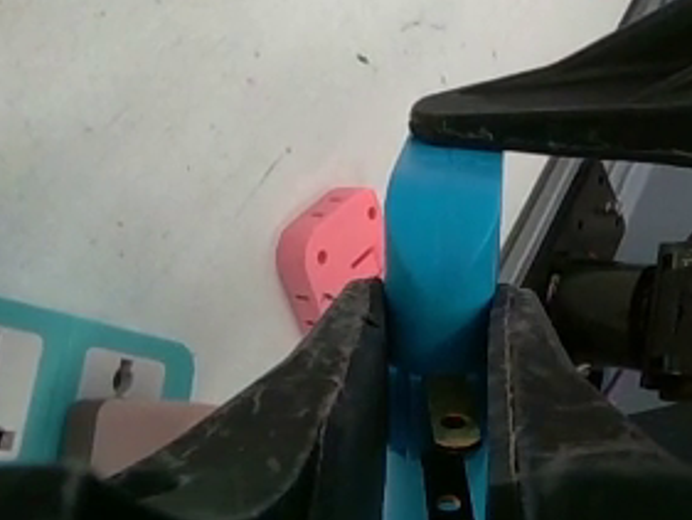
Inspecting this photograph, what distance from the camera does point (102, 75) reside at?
1.087 feet

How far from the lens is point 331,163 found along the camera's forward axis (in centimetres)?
42.2

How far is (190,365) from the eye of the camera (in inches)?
12.87

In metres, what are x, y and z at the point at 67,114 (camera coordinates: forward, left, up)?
(0.323, 0.088, 0.047)

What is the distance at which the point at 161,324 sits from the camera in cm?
35.8

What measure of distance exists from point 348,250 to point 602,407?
319 mm

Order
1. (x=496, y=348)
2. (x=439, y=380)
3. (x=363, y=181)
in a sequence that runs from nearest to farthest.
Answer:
1. (x=496, y=348)
2. (x=439, y=380)
3. (x=363, y=181)

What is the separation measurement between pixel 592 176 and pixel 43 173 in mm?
379

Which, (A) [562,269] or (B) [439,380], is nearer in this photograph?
(B) [439,380]

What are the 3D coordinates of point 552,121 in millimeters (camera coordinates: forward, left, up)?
(141, -31, 21)

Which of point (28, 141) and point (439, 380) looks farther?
point (28, 141)

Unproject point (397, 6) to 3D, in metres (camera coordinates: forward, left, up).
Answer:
(0.451, -0.025, 0.120)

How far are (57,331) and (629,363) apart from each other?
1.112 ft

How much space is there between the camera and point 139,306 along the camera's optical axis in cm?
35.0

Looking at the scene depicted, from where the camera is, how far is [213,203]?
0.372 meters

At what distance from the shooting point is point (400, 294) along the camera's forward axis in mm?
136

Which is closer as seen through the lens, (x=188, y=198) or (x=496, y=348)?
(x=496, y=348)

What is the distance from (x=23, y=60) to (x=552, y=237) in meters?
0.344

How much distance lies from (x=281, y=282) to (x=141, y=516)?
0.360 meters

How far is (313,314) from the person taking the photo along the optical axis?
40.3 cm

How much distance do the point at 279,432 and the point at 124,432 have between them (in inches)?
7.51

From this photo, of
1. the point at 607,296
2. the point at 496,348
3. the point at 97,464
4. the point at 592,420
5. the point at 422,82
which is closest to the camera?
the point at 592,420

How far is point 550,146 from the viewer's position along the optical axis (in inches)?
5.63
